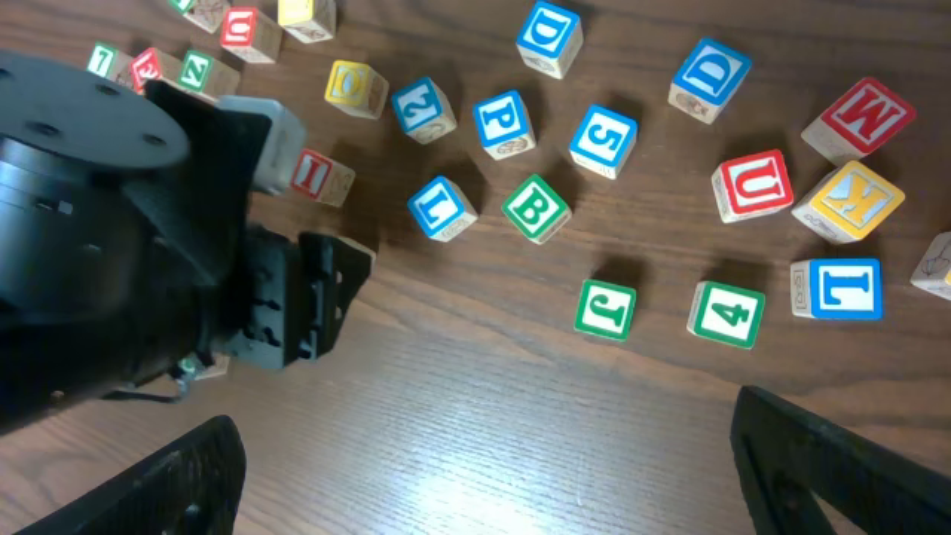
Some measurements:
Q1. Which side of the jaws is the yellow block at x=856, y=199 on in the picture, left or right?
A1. right

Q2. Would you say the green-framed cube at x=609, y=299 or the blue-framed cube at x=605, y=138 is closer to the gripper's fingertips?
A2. the green-framed cube

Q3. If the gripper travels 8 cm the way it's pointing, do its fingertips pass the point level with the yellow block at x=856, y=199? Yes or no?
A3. no

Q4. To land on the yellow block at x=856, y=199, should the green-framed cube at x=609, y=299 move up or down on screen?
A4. up

